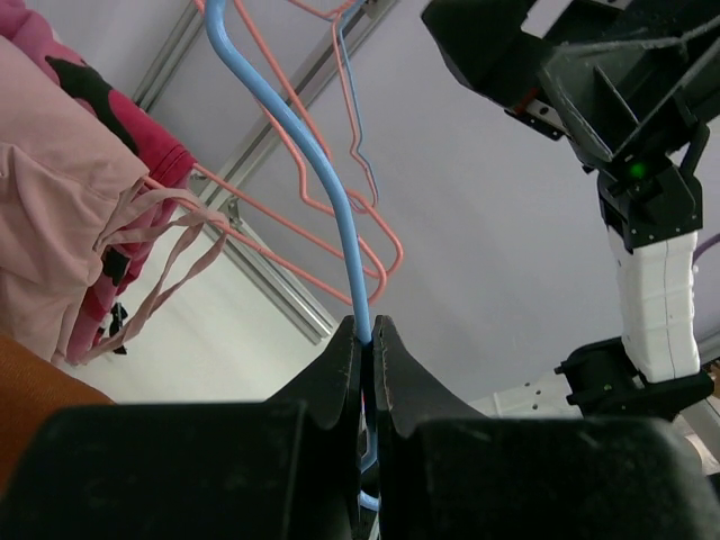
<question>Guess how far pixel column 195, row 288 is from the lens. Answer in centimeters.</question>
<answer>~66.3 centimeters</answer>
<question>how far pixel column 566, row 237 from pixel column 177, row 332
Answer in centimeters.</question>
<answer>~62.8 centimeters</answer>
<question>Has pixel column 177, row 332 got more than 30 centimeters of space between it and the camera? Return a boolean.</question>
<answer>true</answer>
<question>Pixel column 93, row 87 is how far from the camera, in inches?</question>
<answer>~12.8 inches</answer>
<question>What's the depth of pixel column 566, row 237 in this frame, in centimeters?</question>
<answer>~74.0 centimeters</answer>
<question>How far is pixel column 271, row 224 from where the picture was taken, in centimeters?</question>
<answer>~89.5 centimeters</answer>
